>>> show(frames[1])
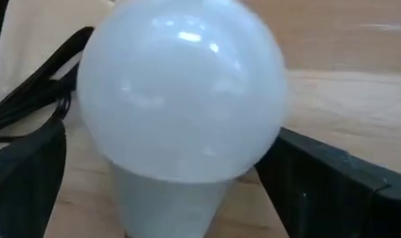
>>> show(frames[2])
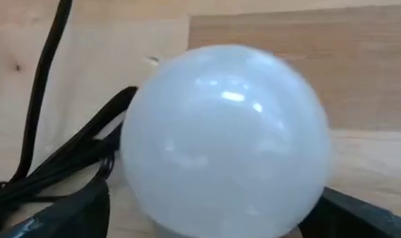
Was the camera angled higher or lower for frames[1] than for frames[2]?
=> Lower
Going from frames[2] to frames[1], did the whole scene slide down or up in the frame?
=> Up
